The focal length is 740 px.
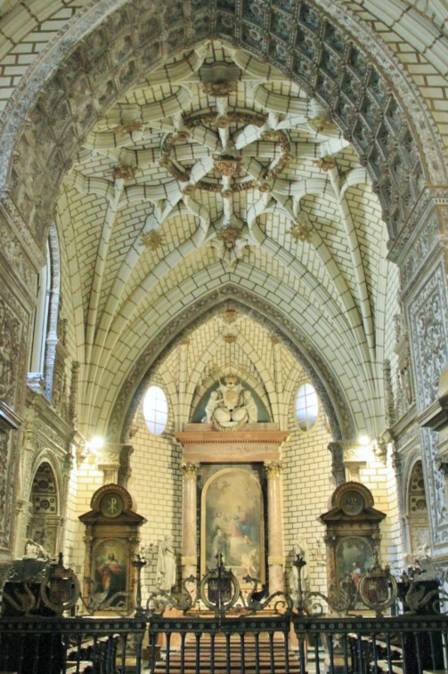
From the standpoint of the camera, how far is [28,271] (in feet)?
28.0

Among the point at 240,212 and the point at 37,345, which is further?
the point at 240,212

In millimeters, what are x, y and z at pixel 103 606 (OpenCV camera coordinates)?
(-1093, 2453, 6759)

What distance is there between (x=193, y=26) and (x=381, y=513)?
10.4 metres

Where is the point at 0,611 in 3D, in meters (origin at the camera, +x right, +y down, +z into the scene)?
(-2.12, 2.60, 7.03)

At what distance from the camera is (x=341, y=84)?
9.17 metres

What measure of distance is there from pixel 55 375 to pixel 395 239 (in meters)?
7.73

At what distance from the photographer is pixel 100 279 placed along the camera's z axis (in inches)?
631

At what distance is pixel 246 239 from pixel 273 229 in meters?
0.68

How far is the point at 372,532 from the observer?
15701mm

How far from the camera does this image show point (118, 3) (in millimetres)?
8497

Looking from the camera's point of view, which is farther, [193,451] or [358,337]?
[193,451]

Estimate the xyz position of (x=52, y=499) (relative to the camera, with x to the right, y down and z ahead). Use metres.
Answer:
(-3.35, 3.18, 14.48)

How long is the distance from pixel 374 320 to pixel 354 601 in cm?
1041

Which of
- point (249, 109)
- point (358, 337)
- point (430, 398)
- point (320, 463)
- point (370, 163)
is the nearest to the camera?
point (430, 398)

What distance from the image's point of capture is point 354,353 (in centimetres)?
1671

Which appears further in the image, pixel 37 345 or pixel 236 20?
pixel 37 345

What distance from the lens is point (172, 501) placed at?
21.1 metres

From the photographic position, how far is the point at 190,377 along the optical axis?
2236 centimetres

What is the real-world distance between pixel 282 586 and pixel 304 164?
1129 cm

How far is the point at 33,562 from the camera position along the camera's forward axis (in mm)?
7509

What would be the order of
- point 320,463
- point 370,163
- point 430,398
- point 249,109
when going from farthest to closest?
point 320,463 → point 249,109 → point 370,163 → point 430,398

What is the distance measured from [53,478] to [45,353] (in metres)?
2.51
